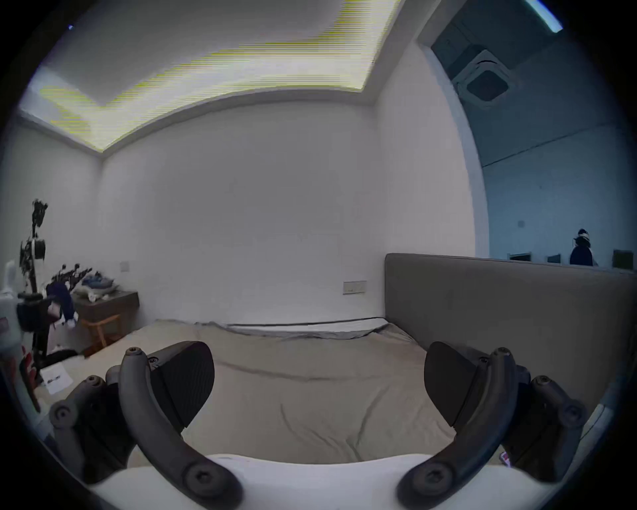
How far off is point (363, 224) from whoever took this picture (cm)? Roughly 142 centimetres.
If I'm looking through this camera, how far away is point (380, 270) (cm)? I'd estimate 144 centimetres.
camera to point (422, 162) distance pls
Measure in cm. 89 centimetres or so.
